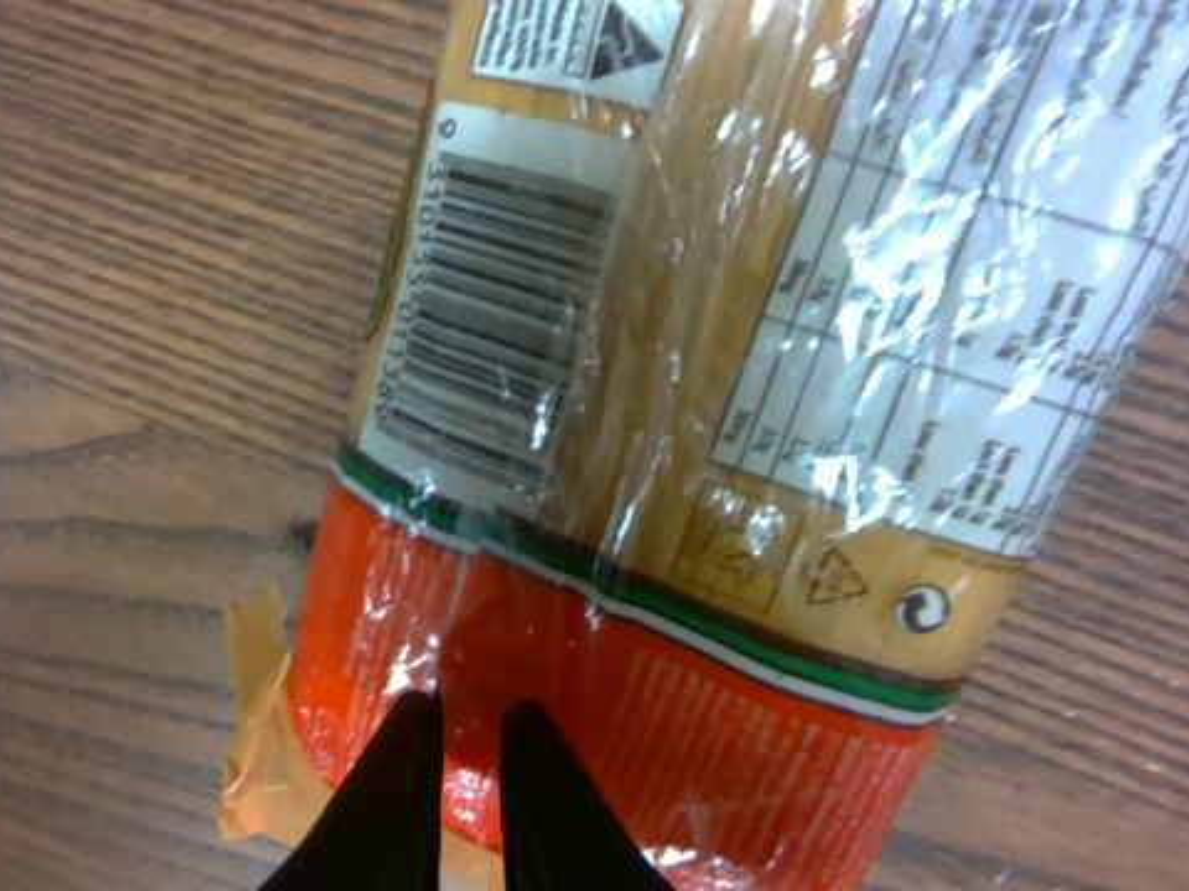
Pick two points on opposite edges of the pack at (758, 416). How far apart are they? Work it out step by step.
Actual size: about 7.3 cm
Opposite edges: (383, 306), (1053, 503)
Apparent size = sqrt((1053 - 383)^2 + (503 - 306)^2) = 698 px
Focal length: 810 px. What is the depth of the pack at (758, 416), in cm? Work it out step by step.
Distance from the camera = focal length * actual size / apparent size = 810 * 7.3 / 698 = 8.5 cm
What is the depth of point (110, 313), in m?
0.135
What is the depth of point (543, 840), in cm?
6.1
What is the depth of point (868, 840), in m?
0.086
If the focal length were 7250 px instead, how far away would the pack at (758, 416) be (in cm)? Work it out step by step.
Distance from the camera = focal length * actual size / apparent size = 7250 * 7.3 / 698 = 75.8 cm
